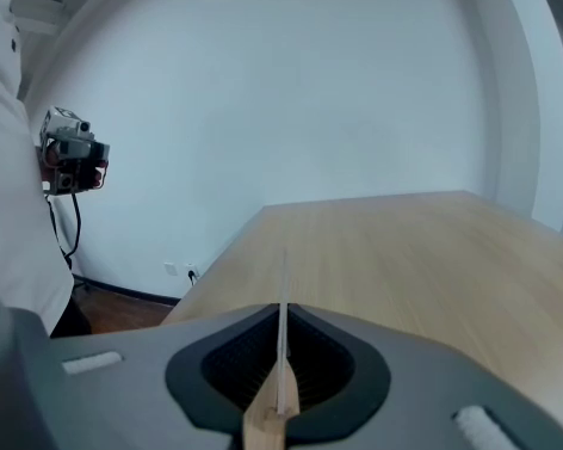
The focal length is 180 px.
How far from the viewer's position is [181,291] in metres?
1.240

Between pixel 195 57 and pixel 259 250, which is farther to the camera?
pixel 195 57

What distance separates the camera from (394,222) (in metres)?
0.486

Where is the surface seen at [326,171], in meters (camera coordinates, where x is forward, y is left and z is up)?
(0.735, -0.191, 0.228)

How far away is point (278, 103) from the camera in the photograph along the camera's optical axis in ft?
2.156

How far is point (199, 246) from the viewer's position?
1.014 metres

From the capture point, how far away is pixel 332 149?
0.697 meters

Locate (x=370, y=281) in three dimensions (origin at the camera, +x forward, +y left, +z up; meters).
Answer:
(0.293, -0.156, -0.100)

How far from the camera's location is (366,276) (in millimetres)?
307

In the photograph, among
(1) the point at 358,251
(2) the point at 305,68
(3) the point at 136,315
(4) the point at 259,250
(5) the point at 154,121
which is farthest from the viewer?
(3) the point at 136,315

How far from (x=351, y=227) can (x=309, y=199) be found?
325mm

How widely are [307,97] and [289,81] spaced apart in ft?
0.331

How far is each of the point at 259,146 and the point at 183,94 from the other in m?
0.480

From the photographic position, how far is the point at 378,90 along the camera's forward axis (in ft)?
1.868

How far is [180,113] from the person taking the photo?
72.8cm

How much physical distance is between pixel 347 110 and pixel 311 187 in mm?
360

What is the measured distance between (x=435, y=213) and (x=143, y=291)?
81.59 inches

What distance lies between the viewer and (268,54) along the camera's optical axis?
22.76 inches

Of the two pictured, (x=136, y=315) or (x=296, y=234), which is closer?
(x=296, y=234)

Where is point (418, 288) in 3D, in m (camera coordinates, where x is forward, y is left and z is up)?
(0.251, -0.227, -0.108)

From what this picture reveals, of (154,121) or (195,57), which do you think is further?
(154,121)

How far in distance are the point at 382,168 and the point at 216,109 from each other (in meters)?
0.781

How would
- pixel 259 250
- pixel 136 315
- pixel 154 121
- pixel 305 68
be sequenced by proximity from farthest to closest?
1. pixel 136 315
2. pixel 154 121
3. pixel 305 68
4. pixel 259 250
